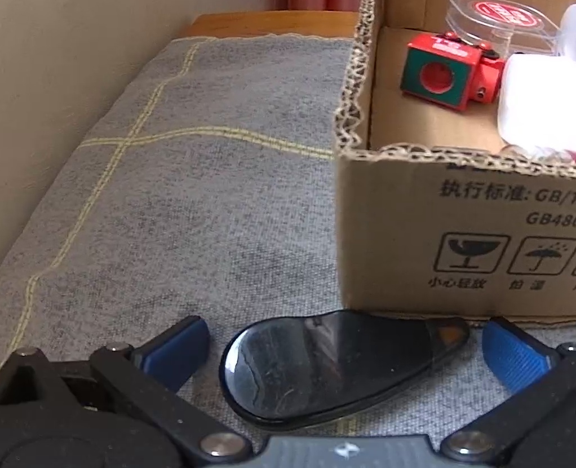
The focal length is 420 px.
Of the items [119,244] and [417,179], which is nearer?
[417,179]

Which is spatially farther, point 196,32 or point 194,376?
point 196,32

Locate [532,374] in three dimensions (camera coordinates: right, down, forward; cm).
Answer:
(6.3, 3.8, 9.3)

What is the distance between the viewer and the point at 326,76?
26.2 centimetres

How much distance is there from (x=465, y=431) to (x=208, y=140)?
0.199 m

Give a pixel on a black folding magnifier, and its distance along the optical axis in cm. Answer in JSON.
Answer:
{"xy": [335, 366], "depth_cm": 13.2}

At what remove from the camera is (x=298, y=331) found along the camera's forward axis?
14.2cm

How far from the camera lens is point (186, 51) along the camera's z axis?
30.9cm

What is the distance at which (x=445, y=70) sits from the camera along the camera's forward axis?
186 millimetres

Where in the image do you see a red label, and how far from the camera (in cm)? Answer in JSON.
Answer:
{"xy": [506, 16], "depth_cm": 21.4}

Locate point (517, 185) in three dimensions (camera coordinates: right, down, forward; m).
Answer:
(0.056, -0.012, 0.091)

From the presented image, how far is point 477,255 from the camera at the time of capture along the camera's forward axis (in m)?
0.114

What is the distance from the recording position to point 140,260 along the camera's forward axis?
177 millimetres

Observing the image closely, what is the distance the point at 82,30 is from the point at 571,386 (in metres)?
0.310

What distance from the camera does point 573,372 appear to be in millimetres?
72

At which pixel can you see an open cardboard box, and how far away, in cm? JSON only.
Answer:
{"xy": [520, 247], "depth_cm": 10.8}

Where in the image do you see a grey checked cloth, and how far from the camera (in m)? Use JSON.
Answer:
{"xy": [171, 203], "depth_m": 0.196}

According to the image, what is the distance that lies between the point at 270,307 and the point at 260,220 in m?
0.044

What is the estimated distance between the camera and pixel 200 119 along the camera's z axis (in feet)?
0.785

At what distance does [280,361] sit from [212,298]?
1.61 inches

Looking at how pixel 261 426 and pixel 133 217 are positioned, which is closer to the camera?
pixel 261 426
